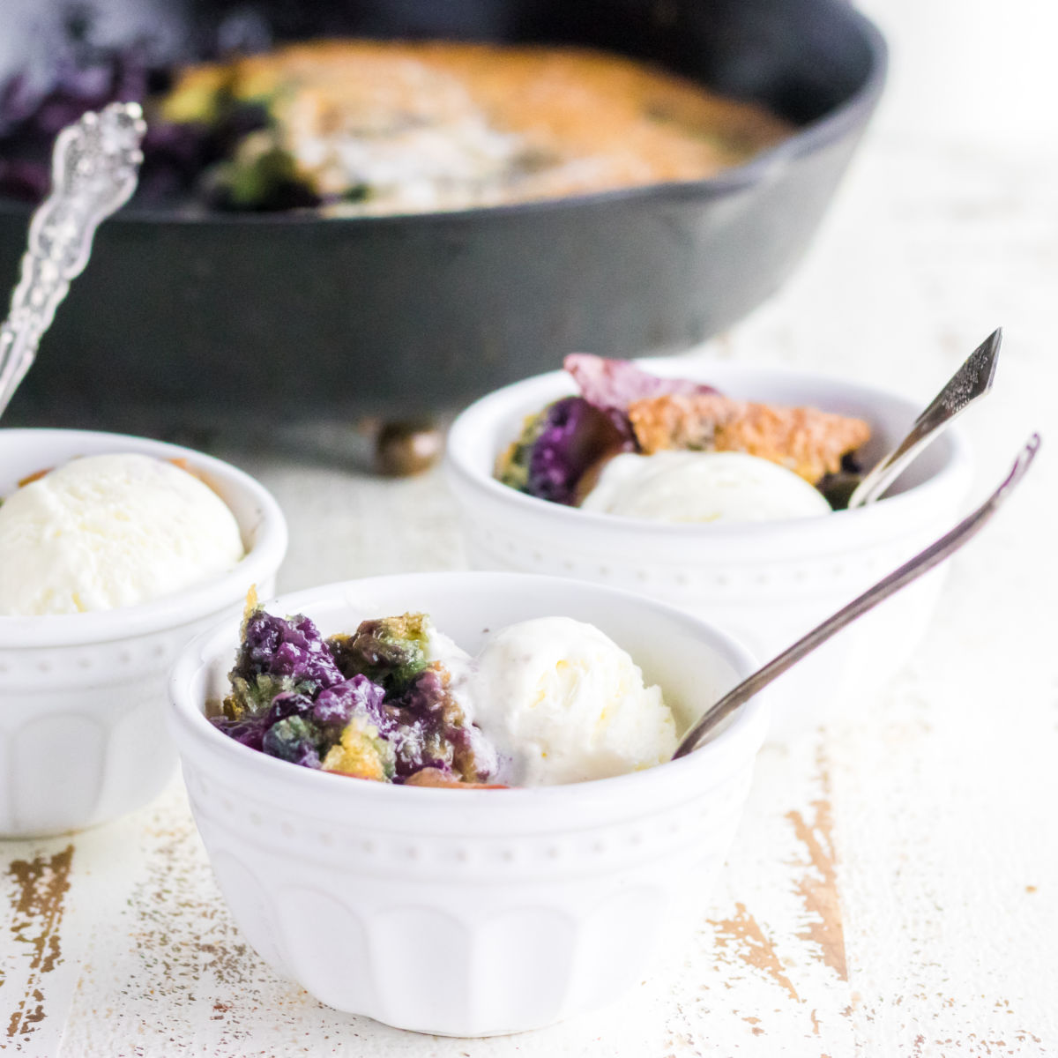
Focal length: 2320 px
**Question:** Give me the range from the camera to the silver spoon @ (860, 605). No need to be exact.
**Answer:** 38 centimeters

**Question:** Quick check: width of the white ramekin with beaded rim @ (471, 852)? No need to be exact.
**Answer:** 9 centimeters

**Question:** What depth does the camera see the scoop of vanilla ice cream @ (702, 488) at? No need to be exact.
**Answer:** 47 centimeters

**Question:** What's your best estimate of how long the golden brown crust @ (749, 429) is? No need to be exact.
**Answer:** 5 centimeters

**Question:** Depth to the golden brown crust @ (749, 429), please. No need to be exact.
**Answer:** 50 centimeters

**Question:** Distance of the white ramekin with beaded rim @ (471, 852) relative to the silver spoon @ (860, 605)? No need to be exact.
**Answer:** 8 centimeters

